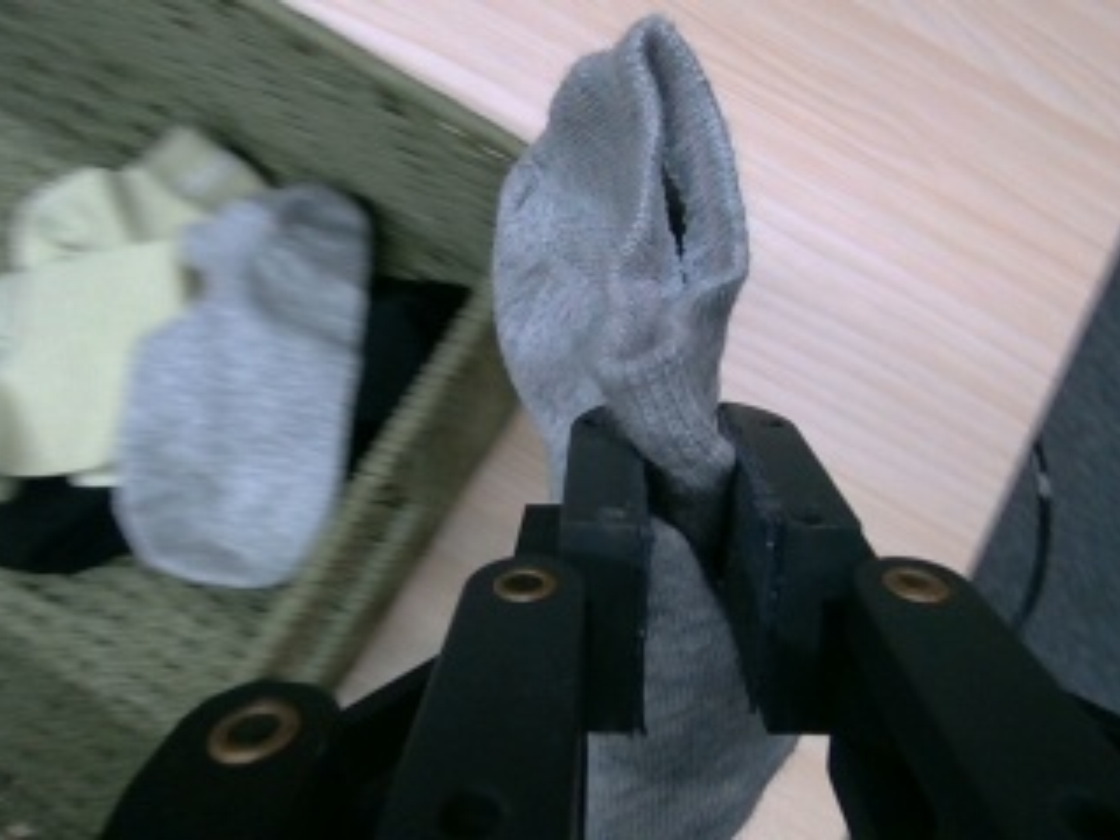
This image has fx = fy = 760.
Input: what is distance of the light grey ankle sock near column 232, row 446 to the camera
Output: About 24.7 cm.
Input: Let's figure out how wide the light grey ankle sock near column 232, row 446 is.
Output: About 6.8 cm.
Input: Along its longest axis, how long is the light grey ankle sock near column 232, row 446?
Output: About 13.4 cm.
